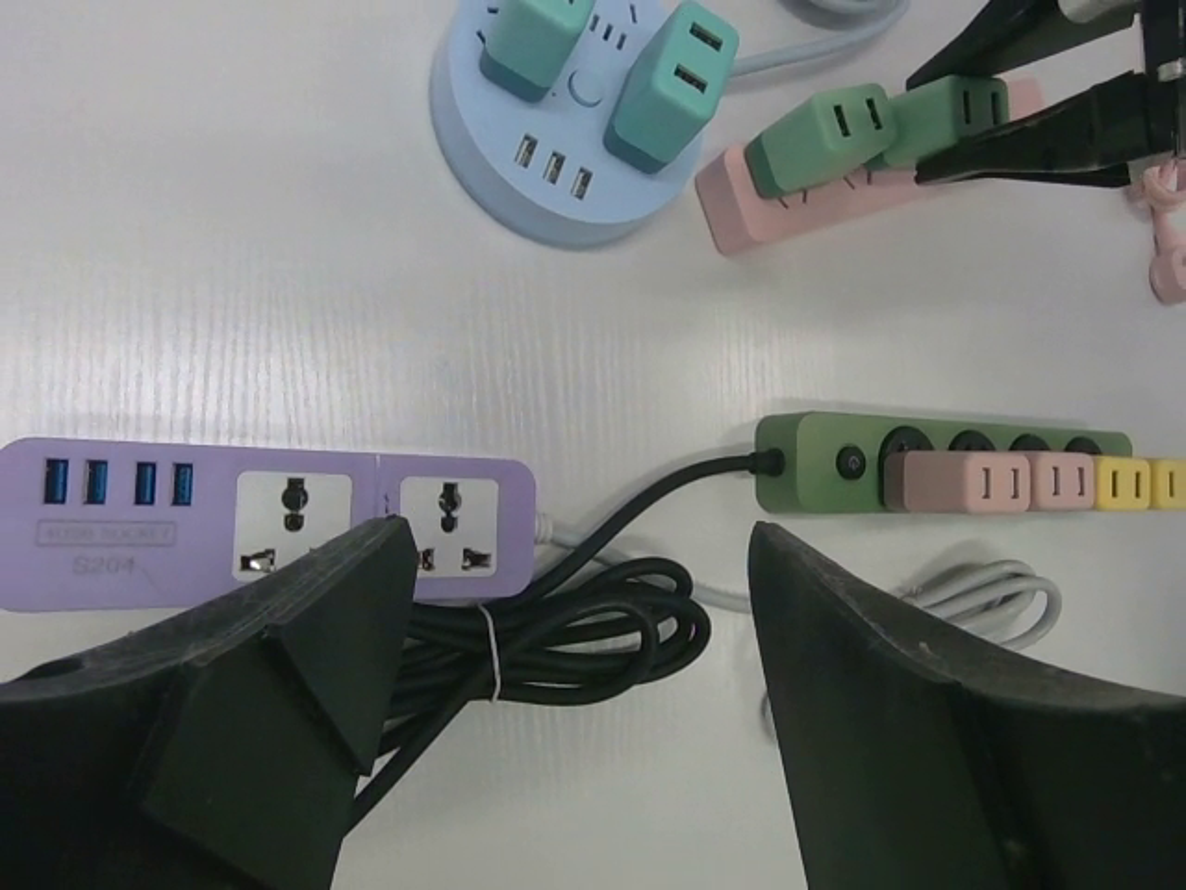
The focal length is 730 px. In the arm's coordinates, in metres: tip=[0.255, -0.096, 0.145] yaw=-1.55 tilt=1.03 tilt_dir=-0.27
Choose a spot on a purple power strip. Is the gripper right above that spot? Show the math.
Purple power strip: pixel (71, 555)
Spot straight below the gripper: (455, 519)
Gap right in the image ≈ -0.109 m
Gap up in the image ≈ -0.010 m
Image right, in the arm's axes = (cos(yaw), sin(yaw)) = (cos(-1.55), sin(-1.55)) = (0.021, -1.000)
Image up, in the arm's axes = (-sin(yaw), cos(yaw)) = (1.000, 0.021)
Move = gap right × image right + gap up × image up = -0.109 × (0.021, -1.000) + (-0.010) × (1.000, 0.021) = (-0.012, 0.109) m
Target = tip + move = (0.255, -0.096) + (-0.012, 0.109) = (0.243, 0.013) m
Length of the move = √((-0.012)² + 0.109²) = 0.110 m
Lined up (within 0.02 m)? 0.110 ≥ 0.02, so no
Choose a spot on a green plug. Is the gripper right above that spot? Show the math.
Green plug: pixel (842, 128)
Spot straight below the gripper: (455, 519)
Gap right in the image ≈ 0.137 m
Gap up in the image ≈ 0.151 m
Image right, in the arm's axes = (cos(yaw), sin(yaw)) = (cos(-1.55), sin(-1.55)) = (0.021, -1.000)
Image up, in the arm's axes = (-sin(yaw), cos(yaw)) = (1.000, 0.021)
Move = gap right × image right + gap up × image up = 0.137 × (0.021, -1.000) + 0.151 × (1.000, 0.021) = (0.154, -0.134) m
Target = tip + move = (0.255, -0.096) + (0.154, -0.134) = (0.409, -0.230) m
Length of the move = √(0.154² + (-0.134)²) = 0.204 m
Lined up (within 0.02 m)? 0.204 ≥ 0.02, so no
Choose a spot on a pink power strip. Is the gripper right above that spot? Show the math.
Pink power strip: pixel (747, 221)
Spot straight below the gripper: (455, 519)
Gap right in the image ≈ 0.125 m
Gap up in the image ≈ 0.127 m
Image right, in the arm's axes = (cos(yaw), sin(yaw)) = (cos(-1.55), sin(-1.55)) = (0.021, -1.000)
Image up, in the arm's axes = (-sin(yaw), cos(yaw)) = (1.000, 0.021)
Move = gap right × image right + gap up × image up = 0.125 × (0.021, -1.000) + 0.127 × (1.000, 0.021) = (0.130, -0.122) m
Target = tip + move = (0.255, -0.096) + (0.130, -0.122) = (0.385, -0.218) m
Length of the move = √(0.130² + (-0.122)²) = 0.178 m
Lined up (within 0.02 m)? 0.178 ≥ 0.02, so no
